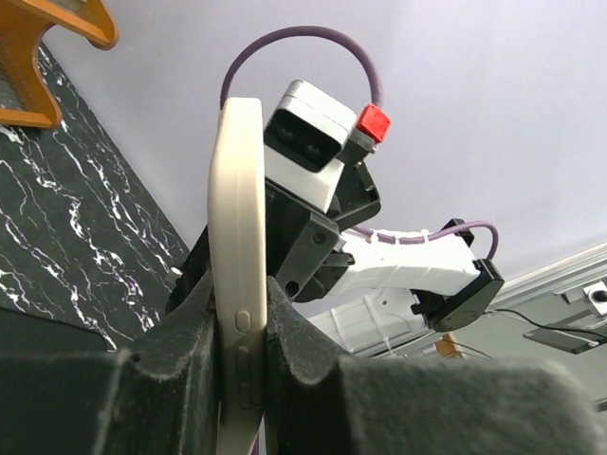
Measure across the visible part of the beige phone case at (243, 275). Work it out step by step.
Physical size ≈ 1.2 cm
Opposite edges: (212, 276), (266, 275)
Size in pixels = sqrt((266 - 212)^2 + (276 - 275)^2) = 54 px
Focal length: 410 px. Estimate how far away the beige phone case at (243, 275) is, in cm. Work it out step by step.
Distance from the camera = focal length * physical size / size in pixels = 410 * 1.2 / 54 = 9.1 cm
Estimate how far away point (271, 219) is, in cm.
24.7
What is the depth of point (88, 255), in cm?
54.5
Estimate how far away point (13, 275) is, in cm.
42.5
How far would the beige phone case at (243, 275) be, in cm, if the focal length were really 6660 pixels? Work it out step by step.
Distance from the camera = focal length * physical size / size in pixels = 6660 * 1.2 / 54 = 148.0 cm
